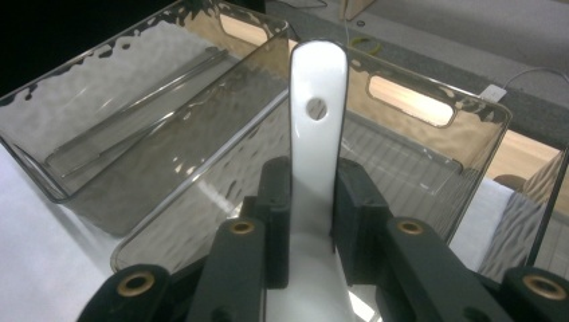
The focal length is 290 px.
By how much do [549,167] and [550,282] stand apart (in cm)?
22.0

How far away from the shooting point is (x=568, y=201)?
24.3cm

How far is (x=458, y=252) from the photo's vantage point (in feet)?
0.773

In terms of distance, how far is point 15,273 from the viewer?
246mm

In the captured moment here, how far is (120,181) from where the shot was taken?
22.4cm

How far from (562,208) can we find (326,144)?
0.913ft

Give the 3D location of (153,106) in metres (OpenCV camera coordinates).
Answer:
(-0.159, -0.067, 0.355)

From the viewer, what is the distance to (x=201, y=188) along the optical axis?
8.34 inches

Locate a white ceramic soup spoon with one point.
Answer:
[316, 134]

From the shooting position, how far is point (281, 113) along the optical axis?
25.1 cm

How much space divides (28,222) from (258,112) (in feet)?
0.809

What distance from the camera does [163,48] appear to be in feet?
1.200

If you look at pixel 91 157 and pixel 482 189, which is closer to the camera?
pixel 482 189

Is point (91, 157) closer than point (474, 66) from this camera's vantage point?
Yes

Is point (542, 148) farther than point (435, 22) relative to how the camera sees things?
No

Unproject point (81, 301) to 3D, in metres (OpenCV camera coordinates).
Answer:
(-0.161, 0.112, 0.230)

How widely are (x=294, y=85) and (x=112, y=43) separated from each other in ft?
1.025

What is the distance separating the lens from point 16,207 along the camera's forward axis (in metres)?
0.284
